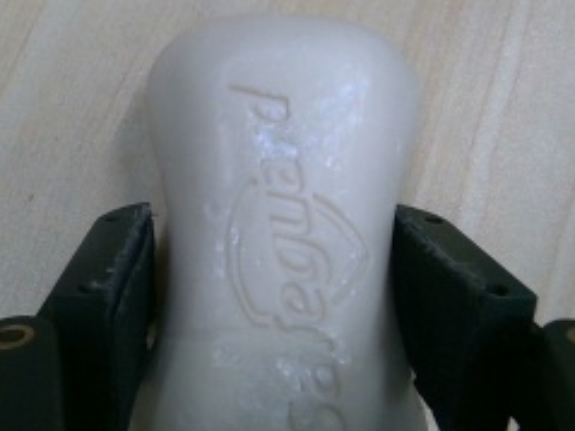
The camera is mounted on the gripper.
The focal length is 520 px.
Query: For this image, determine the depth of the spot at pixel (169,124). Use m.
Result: The depth is 0.081 m.
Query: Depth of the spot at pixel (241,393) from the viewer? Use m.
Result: 0.069 m, roughly.
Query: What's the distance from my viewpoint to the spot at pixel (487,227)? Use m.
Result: The spot at pixel (487,227) sits about 0.121 m away.
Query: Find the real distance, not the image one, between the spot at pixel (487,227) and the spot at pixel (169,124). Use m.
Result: Roughly 0.076 m in a straight line.
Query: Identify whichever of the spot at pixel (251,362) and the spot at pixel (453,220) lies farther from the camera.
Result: The spot at pixel (453,220) is the more distant one.
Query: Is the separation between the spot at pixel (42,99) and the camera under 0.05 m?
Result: No.
